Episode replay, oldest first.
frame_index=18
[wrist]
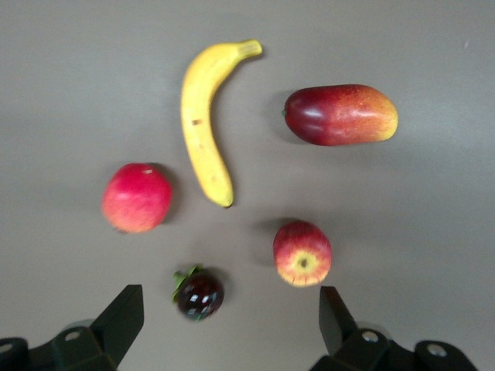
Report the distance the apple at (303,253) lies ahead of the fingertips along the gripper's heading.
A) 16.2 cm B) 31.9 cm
A)
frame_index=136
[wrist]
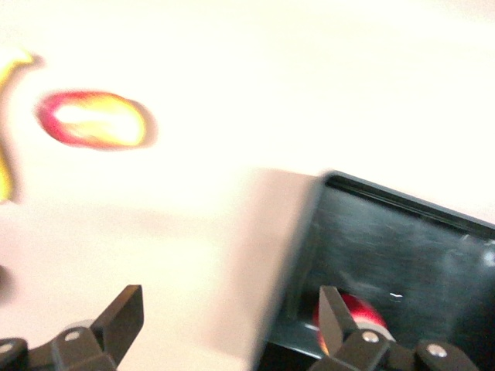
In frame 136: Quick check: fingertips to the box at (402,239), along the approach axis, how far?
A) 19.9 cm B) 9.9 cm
A)
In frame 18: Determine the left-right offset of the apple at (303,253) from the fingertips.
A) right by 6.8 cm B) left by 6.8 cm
A)
